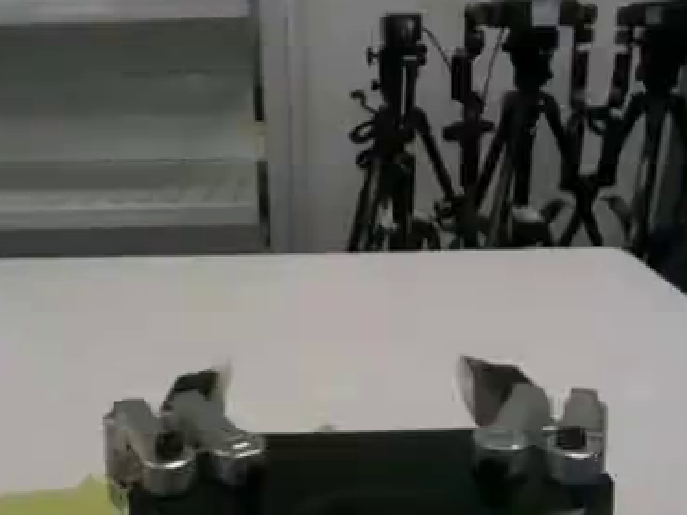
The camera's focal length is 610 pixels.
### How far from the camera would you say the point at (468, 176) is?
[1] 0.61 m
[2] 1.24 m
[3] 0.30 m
[2]

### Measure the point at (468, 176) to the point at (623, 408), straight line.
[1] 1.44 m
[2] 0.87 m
[2]

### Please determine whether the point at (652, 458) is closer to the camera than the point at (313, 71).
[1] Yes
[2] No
[1]

